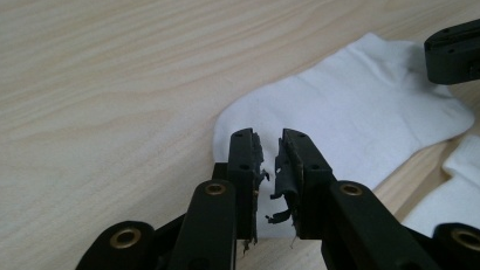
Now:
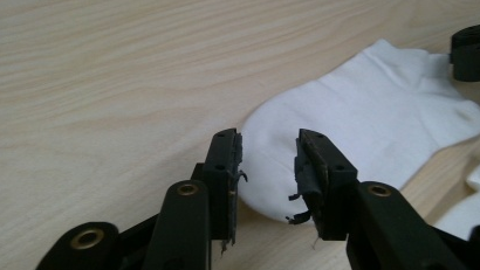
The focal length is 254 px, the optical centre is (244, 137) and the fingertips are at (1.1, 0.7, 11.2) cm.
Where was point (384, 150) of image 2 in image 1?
[364, 148]
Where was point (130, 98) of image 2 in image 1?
[91, 106]
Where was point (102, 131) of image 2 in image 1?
[62, 142]
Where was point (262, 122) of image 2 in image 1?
[234, 120]
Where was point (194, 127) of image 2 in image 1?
[159, 132]
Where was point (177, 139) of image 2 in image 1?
[141, 145]
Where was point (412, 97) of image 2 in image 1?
[396, 94]
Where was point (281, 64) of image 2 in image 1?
[251, 60]
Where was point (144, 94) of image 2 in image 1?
[106, 100]
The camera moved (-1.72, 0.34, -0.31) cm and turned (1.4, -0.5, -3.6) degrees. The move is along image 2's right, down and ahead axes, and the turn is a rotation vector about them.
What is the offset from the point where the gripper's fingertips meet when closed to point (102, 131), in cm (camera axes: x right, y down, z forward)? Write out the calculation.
Match in image 1: (62, 142)
Lens distortion: small
Corrected for the turn = (62, 142) rotated by (-1.4, 0.5, 3.6) degrees = (65, 137)
Shift in x = 65 - 102 = -37 px
Pixels from centre = 65 - 244 = -179 px
Depth = (focal length * move right - pixels from centre * move ahead) / shift = (254 * (-1.72) - (-179) * (-0.31)) / (-37) = (-436.88 - 55.49) / (-37) = -492.37 / (-37) = 13.3 cm
Right of the camera = (x - centre x) * depth / focal length = (102 - 244) * 13.3 / 254 = -7.4 cm
Down from the camera = (y - centre y) * depth / focal length = (131 - 137) * 13.3 / 254 = -0.3 cm
From the fingertips = (right, down, depth) - fingertips = (-7.4, -0.3, 13.3) - (1.1, 0.7, 11.2) = (-8.5, -1.0, 2.1) cm
Between the fingers? no
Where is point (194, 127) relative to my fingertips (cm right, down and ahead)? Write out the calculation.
Match in image 1: (159, 132)
Lens distortion: small
Corrected for the turn = (159, 132) rotated by (-1.4, 0.5, 3.6) degrees = (162, 133)
Shift in x = 162 - 194 = -32 px
Pixels from centre = 162 - 244 = -82 px
Depth = (focal length * move right - pixels from centre * move ahead) / shift = (254 * (-1.72) - (-82) * (-0.31)) / (-32) = (-436.88 - 25.42) / (-32) = -462.3 / (-32) = 14.4 cm
Right of the camera = (x - centre x) * depth / focal length = (194 - 244) * 14.4 / 254 = -2.8 cm
Down from the camera = (y - centre y) * depth / focal length = (127 - 137) * 14.4 / 254 = -0.6 cm
From the fingertips = (right, down, depth) - fingertips = (-2.8, -0.6, 14.4) - (1.1, 0.7, 11.2) = (-3.9, -1.3, 3.2) cm
Between the fingers? no
